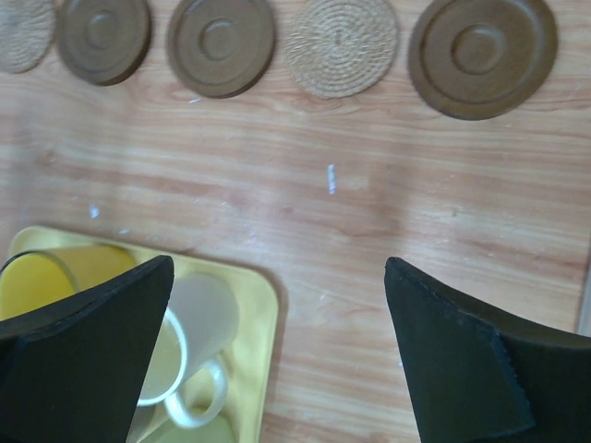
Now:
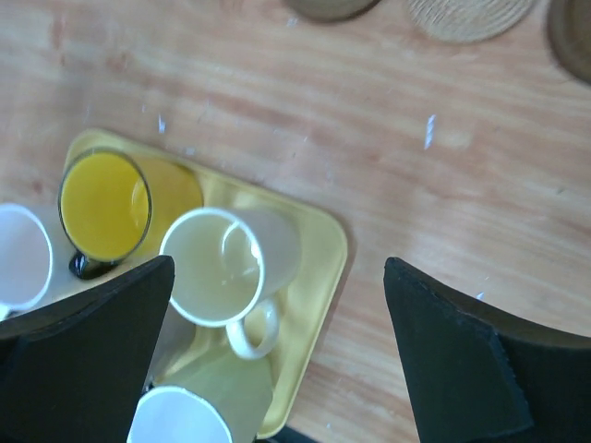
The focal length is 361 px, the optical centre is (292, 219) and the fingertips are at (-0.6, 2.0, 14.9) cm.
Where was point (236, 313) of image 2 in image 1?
[170, 385]
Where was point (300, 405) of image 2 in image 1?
out of view
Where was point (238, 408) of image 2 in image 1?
out of view
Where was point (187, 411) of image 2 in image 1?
out of view
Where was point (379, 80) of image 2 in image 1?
[279, 141]
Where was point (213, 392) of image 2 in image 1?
out of view
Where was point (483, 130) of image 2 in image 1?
[377, 170]
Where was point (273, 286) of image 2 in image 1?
[216, 346]
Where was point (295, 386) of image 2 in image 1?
[255, 439]
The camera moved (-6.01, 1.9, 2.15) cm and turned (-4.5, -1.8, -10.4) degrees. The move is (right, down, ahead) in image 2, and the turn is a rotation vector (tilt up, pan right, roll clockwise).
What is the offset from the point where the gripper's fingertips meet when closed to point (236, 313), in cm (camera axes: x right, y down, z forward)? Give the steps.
Same point in image 1: (170, 385)
Lens distortion: small
With the camera's turn undone = (170, 385) rotated by (4.5, 1.8, 10.4) degrees = (162, 328)
Disparity in x = 162 − 236 = -74 px
Pixels from centre = 162 − 292 = -130 px
Depth = (focal length × move right − pixels from centre × move ahead) / disparity = (361 × (-6.01) − (-130) × 2.15) / (-74) = (-2169.61 − (-279.5)) / (-74) = -1890.11 / (-74) = 25.5 cm
Right of the camera = (x − centre x) × depth / focal length = (236 − 292) × 25.5 / 361 = -4.0 cm
Down from the camera = (y − centre y) × depth / focal length = (313 − 219) × 25.5 / 361 = 6.6 cm
From the fingertips = (right, down, depth) − fingertips = (-4.0, 6.6, 25.5) − (-0.6, 2.0, 14.9) = (-3.4, 4.6, 10.6) cm
Between the fingers? no
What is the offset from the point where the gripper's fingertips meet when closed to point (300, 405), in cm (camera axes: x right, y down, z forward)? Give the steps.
Same point in image 1: out of view, so can't triangulate
Depth by eye ≈ 33.0 cm
Right of the camera ≈ 0.7 cm
Down from the camera ≈ 17.3 cm
From the fingertips = (right, down, depth) − fingertips = (0.7, 17.3, 33.0) − (-0.6, 2.0, 14.9) = (1.3, 15.3, 18.1) cm
Between the fingers? no
